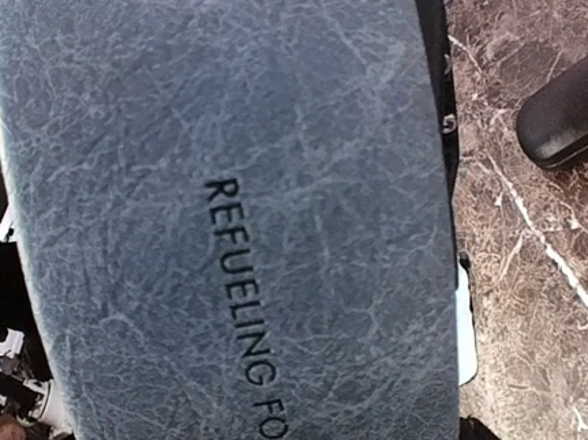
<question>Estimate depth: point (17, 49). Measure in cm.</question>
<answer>6.0</answer>
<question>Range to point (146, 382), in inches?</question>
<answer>2.7</answer>
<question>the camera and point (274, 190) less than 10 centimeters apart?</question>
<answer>yep</answer>
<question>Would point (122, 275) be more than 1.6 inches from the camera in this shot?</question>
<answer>yep</answer>
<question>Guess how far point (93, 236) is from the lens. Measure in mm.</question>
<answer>65</answer>
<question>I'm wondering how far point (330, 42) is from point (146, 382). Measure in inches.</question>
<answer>2.3</answer>
